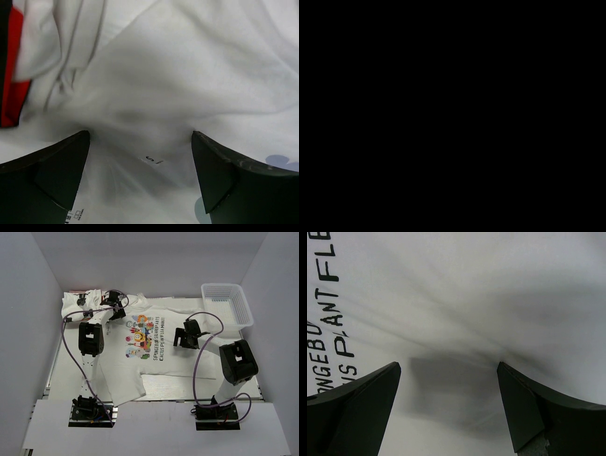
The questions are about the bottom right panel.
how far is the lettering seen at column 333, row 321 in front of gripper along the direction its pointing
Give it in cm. 4
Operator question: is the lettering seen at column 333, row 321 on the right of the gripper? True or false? false
